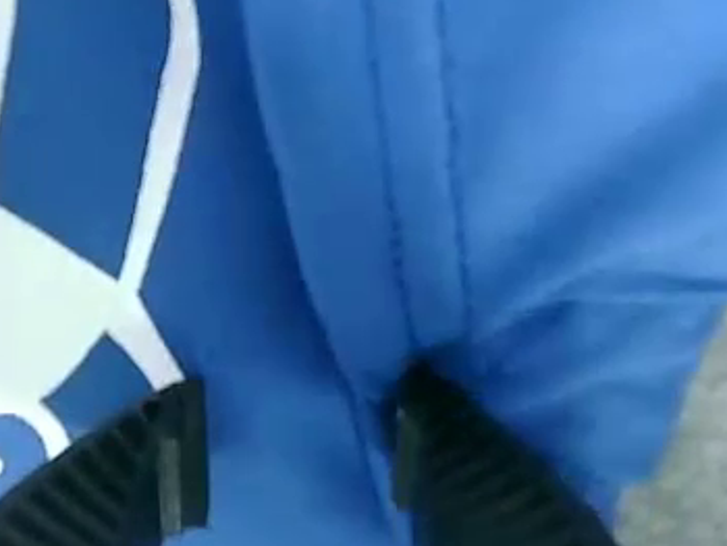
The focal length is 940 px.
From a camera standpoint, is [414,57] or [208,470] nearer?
[414,57]

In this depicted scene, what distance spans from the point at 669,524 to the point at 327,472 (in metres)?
0.054

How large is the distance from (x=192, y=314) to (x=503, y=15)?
1.96 inches

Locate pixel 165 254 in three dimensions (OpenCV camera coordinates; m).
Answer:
(-0.023, -0.002, 0.109)

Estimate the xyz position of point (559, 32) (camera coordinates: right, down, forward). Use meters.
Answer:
(0.021, -0.026, 0.103)

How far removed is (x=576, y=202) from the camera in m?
0.111

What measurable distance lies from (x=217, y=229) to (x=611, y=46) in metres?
0.048

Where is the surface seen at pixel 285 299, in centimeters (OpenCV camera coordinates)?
(-1.0, 0.3, 11.5)

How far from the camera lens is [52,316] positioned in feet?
0.359

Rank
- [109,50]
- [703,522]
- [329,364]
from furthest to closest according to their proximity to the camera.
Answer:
[703,522] > [329,364] > [109,50]

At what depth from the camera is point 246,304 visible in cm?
11.4

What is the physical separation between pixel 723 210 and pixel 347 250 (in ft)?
0.141

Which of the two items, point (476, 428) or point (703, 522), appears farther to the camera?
point (703, 522)

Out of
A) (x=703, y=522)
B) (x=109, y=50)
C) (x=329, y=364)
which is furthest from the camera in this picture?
(x=703, y=522)

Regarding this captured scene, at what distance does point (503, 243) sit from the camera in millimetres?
113

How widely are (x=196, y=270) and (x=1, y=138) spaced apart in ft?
0.089

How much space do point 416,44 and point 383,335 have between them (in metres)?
0.037

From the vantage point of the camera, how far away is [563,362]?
0.121m

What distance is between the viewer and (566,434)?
0.125 metres

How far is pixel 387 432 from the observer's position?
0.125 m

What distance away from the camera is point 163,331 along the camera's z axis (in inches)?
4.49

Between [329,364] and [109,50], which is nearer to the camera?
[109,50]

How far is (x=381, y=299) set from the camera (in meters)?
0.116
